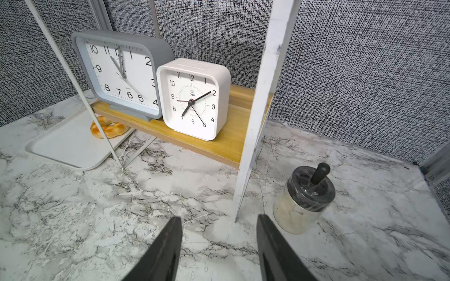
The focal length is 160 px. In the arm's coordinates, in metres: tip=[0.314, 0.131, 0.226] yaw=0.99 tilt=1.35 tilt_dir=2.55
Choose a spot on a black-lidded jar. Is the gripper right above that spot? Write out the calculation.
Black-lidded jar: at (307, 202)
Going straight down, the gripper lands: below the picture
Error right in the picture ~ 0.131 m
Error up in the picture ~ 0.081 m
Picture right, in the arm's axes = (cos(yaw), sin(yaw)) = (cos(0.99), sin(0.99)) = (0.549, 0.836)
Picture up, in the arm's axes = (-sin(yaw), cos(yaw)) = (-0.836, 0.549)
Move = error right * picture right + error up * picture up = 0.131 * (0.549, 0.836) + 0.081 * (-0.836, 0.549) = (0.004, 0.154) m
New position = tip + move = (0.314, 0.131) + (0.004, 0.154) = (0.318, 0.285) m
Length of the move = sqrt(0.004**2 + 0.154**2) = 0.154 m
Lined up (within 0.02 m)? 0.154 >= 0.02, so no
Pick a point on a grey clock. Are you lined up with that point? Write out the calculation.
Grey clock: at (122, 72)
Going straight down, the gripper lands: below the picture
Error right in the picture ~ -0.145 m
Error up in the picture ~ 0.190 m
Picture right, in the arm's axes = (cos(yaw), sin(yaw)) = (cos(0.99), sin(0.99)) = (0.549, 0.836)
Picture up, in the arm's axes = (-sin(yaw), cos(yaw)) = (-0.836, 0.549)
Move = error right * picture right + error up * picture up = -0.145 * (0.549, 0.836) + 0.190 * (-0.836, 0.549) = (-0.238, -0.017) m
New position = tip + move = (0.314, 0.131) + (-0.238, -0.017) = (0.076, 0.114) m
Length of the move = sqrt((-0.238)**2 + (-0.017)**2) = 0.239 m
Lined up (within 0.02 m)? 0.239 >= 0.02, so no
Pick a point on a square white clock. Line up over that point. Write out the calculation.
Square white clock: at (192, 100)
Going straight down, the gripper lands: below the picture
Error right in the picture ~ -0.038 m
Error up in the picture ~ 0.145 m
Picture right, in the arm's axes = (cos(yaw), sin(yaw)) = (cos(0.99), sin(0.99)) = (0.549, 0.836)
Picture up, in the arm's axes = (-sin(yaw), cos(yaw)) = (-0.836, 0.549)
Move = error right * picture right + error up * picture up = -0.038 * (0.549, 0.836) + 0.145 * (-0.836, 0.549) = (-0.142, 0.048) m
New position = tip + move = (0.314, 0.131) + (-0.142, 0.048) = (0.172, 0.179) m
Length of the move = sqrt((-0.142)**2 + 0.048**2) = 0.150 m
Lined up already (within 0.02 m)? 0.150 >= 0.02, so no
